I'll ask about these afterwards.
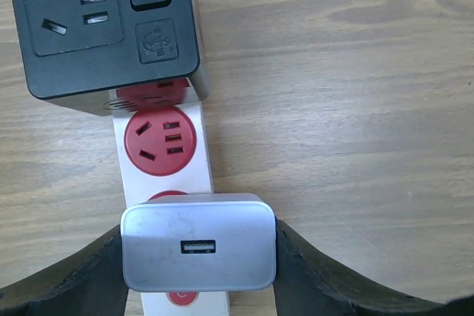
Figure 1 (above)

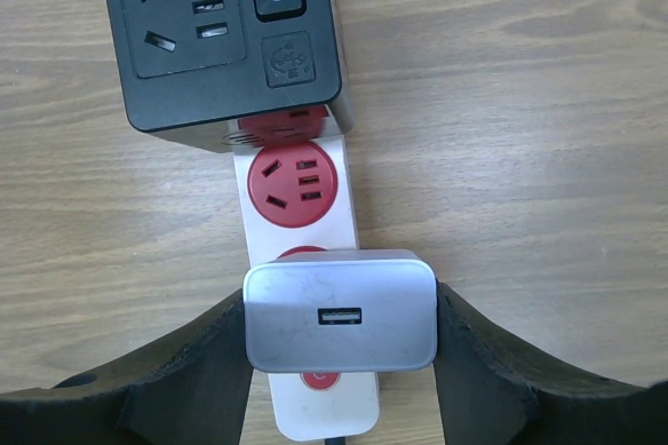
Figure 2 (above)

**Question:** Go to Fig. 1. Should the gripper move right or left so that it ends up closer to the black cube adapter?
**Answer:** left

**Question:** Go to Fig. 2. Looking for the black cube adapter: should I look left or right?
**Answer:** left

